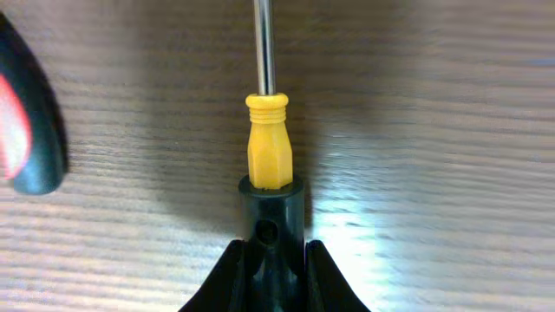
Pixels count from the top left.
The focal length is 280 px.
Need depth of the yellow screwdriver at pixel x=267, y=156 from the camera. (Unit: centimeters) 7.4 centimeters from the camera.
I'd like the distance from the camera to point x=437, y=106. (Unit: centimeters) It's 8.7 centimeters away.
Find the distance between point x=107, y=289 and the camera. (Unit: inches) 4.6 inches.
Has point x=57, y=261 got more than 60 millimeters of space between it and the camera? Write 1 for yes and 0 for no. 1
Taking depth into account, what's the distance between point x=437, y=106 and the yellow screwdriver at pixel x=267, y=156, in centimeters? I get 5.6 centimeters.
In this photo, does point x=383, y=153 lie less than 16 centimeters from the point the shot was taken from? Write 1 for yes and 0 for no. 1
